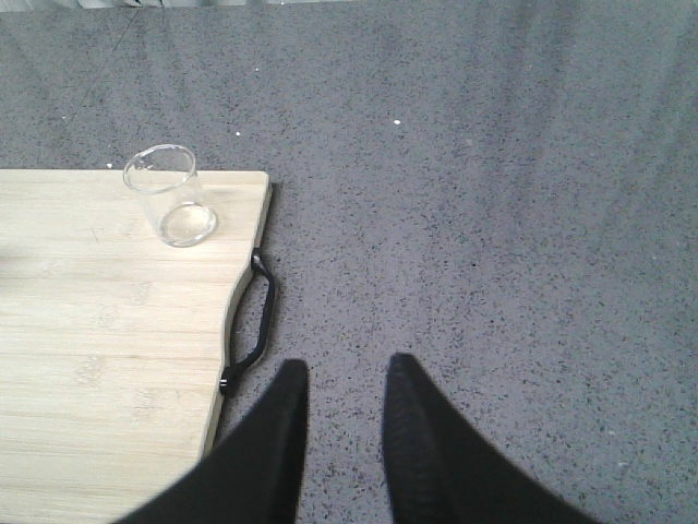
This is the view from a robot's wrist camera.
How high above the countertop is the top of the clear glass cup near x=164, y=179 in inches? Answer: 3.1 inches.
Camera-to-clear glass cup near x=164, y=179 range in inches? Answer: 15.4 inches.
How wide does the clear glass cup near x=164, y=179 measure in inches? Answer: 1.7 inches.
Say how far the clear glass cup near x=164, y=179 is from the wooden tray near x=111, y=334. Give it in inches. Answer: 4.5 inches.
